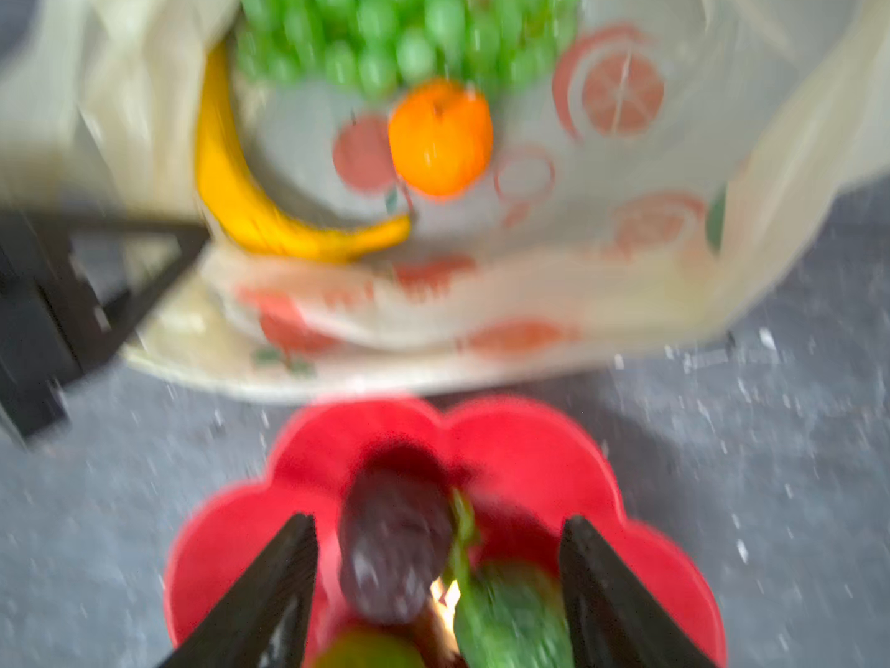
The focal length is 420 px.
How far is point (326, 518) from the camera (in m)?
0.227
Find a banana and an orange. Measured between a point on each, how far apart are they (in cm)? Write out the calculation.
Banana: at (255, 223), depth ≈ 21.6 cm
Orange: at (442, 129), depth ≈ 20.3 cm
Gap across the image ≈ 10.4 cm
Depth gap = 21.6 - 20.3 = 1.3 cm
Distance = √(gap across the image² + depth gap²) = √(10.4² + 1.3²) = 10.5 cm
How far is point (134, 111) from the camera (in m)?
0.176
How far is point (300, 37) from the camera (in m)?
0.205
